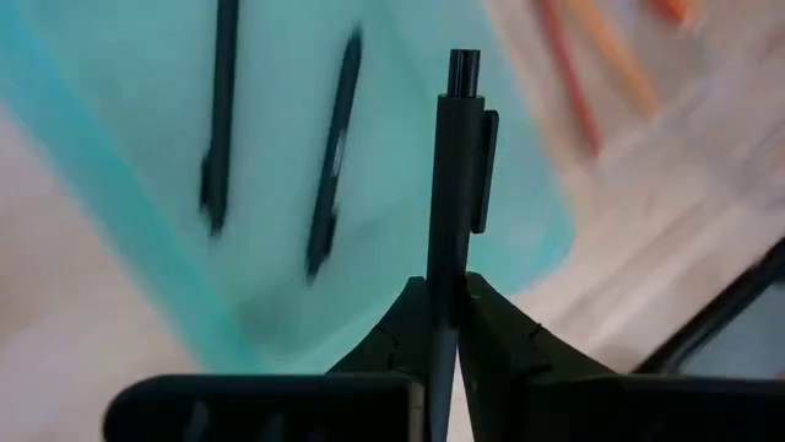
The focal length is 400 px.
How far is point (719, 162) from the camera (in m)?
0.34
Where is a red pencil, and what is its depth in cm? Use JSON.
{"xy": [552, 23], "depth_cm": 26.6}
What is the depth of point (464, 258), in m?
0.10
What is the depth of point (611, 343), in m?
0.32
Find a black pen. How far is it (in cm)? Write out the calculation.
Pixel: (325, 214)
Edge pixels: (314, 275), (358, 28)
Apparent size = sqrt((358 - 314)^2 + (275 - 28)^2) = 251 px
True size: about 14.4 cm
Depth = focal length * true size / apparent size = 400 * 14.4 / 251 = 22.9 cm
